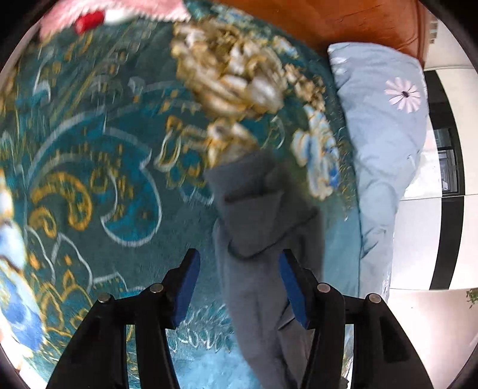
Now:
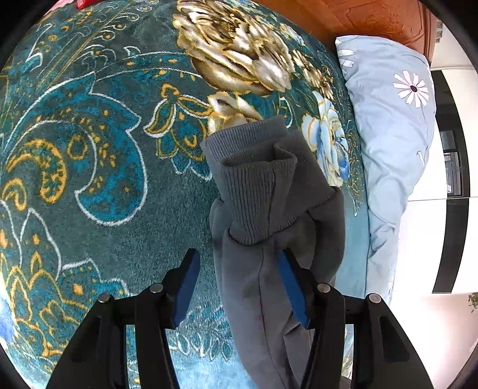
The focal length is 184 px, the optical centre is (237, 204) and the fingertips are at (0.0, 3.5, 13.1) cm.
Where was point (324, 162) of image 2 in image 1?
[314, 175]
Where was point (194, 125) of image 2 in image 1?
[196, 156]
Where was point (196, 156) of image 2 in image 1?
[200, 183]
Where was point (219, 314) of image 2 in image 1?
[222, 312]
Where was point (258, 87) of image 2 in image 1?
[252, 111]
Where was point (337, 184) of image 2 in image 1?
[327, 193]
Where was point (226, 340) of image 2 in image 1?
[228, 334]
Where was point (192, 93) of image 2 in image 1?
[193, 123]
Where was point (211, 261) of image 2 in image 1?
[214, 269]
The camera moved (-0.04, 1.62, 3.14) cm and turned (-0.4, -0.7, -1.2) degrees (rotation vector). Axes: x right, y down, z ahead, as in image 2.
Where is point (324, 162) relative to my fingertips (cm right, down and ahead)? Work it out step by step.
Match in image 1: (314, 175)
Lens distortion: too large to triangulate
Estimated depth ≈ 27.3 cm
Right of the camera ≈ 14.3 cm
Down from the camera ≈ -6.8 cm
Offset = (right, down, depth) - fingertips = (14.3, -6.8, 27.3) - (0.0, 3.5, 13.1) = (14.3, -10.3, 14.2) cm
Is that point where the fingertips would close? no
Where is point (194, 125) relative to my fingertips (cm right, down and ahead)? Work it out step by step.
Match in image 1: (196, 156)
Lens distortion: too large to triangulate
Estimated depth ≈ 13.9 cm
Right of the camera ≈ -3.6 cm
Down from the camera ≈ -6.5 cm
Offset = (right, down, depth) - fingertips = (-3.6, -6.5, 13.9) - (0.0, 3.5, 13.1) = (-3.6, -10.0, 0.8) cm
Is that point where the fingertips would close? no
